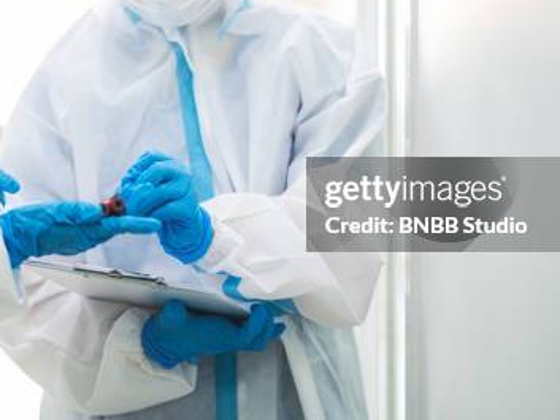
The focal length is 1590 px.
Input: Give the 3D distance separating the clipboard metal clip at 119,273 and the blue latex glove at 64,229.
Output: Roughly 0.10 m.
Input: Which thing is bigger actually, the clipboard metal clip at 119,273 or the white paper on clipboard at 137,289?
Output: The white paper on clipboard.
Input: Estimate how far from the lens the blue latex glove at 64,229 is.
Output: Roughly 1.87 m.
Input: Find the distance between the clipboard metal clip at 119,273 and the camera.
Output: Roughly 1.81 m.
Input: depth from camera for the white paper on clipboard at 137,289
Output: Roughly 1.93 m.
